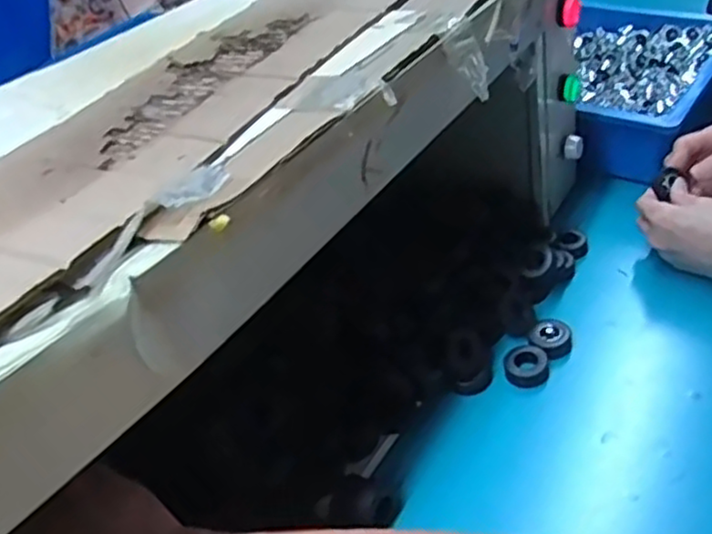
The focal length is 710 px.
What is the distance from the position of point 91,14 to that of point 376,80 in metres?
1.601

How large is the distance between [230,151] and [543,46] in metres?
0.405

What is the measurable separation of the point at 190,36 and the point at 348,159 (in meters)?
0.241

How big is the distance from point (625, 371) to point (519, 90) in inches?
10.79

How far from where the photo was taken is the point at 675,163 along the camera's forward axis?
0.757m

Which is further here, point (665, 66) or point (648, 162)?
point (665, 66)

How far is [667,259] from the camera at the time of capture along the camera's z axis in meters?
0.667

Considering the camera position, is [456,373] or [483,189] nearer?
[456,373]

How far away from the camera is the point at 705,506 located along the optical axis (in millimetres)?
507

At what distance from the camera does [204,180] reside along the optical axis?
39.3cm

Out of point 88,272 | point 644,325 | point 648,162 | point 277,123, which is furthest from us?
point 648,162

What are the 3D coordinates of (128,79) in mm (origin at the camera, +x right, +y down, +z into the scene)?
(-168, -139, 542)

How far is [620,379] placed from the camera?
1.919ft

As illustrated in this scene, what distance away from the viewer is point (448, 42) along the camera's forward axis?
0.519 metres

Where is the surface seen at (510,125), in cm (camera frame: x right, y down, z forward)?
(15.2, -14.0, 68.9)

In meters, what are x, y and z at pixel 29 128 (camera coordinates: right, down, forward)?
(-0.222, -0.096, 0.509)

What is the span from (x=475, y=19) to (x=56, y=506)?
450mm

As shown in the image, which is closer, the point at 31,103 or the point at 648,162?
the point at 31,103

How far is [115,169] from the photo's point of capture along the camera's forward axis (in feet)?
1.372

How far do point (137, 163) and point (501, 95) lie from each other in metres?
0.366

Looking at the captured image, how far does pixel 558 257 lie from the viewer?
0.695m

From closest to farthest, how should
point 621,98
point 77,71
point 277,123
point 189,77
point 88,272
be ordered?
point 88,272 → point 277,123 → point 189,77 → point 77,71 → point 621,98

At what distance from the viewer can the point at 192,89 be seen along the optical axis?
0.505m
